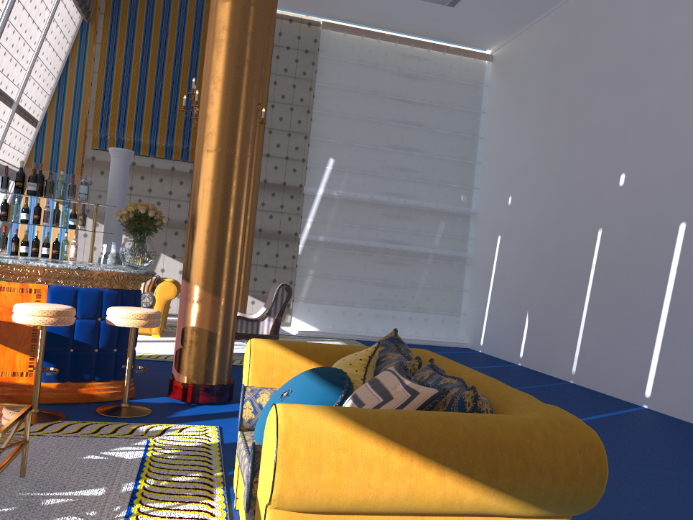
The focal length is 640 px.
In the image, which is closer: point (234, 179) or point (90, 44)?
point (234, 179)

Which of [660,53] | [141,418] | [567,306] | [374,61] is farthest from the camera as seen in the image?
[374,61]

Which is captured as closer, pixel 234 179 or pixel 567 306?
pixel 234 179

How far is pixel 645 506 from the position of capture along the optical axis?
376cm

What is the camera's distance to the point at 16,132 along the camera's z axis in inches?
392

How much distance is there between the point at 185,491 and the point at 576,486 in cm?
218

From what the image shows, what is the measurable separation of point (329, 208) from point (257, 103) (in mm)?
6310

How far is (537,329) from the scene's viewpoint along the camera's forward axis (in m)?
9.83

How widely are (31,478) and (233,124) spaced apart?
314 centimetres

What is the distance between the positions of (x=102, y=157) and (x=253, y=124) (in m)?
6.58

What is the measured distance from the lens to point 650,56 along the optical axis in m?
7.89

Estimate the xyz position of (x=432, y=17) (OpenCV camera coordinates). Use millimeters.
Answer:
(1525, -4281, 11309)

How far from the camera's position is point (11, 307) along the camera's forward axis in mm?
4758

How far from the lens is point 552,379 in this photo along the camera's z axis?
8944 mm

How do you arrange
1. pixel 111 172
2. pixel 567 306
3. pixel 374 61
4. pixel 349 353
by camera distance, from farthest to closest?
pixel 374 61 → pixel 567 306 → pixel 111 172 → pixel 349 353

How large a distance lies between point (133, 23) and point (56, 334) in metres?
7.86

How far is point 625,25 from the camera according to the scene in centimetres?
846

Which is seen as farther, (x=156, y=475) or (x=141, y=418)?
(x=141, y=418)

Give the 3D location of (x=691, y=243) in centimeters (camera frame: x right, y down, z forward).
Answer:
(378, -18, 688)

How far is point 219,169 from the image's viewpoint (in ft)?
17.5

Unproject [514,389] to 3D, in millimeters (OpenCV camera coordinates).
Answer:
(627, 482, 2353)

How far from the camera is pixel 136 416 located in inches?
185

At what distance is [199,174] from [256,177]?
4.63m
